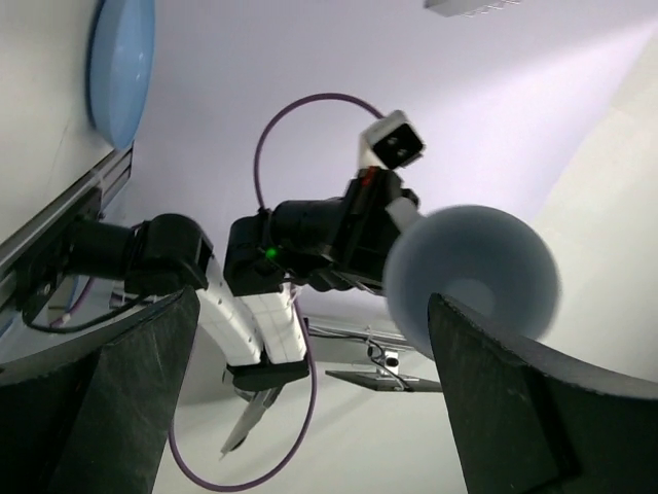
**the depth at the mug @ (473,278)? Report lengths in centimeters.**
about 22.1 centimeters

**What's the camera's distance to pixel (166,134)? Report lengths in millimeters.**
about 677 millimeters

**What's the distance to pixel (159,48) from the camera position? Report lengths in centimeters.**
about 61.5 centimeters

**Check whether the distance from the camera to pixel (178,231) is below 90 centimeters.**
yes

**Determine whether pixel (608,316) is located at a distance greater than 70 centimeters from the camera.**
yes

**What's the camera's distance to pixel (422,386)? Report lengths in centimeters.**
about 80.0 centimeters

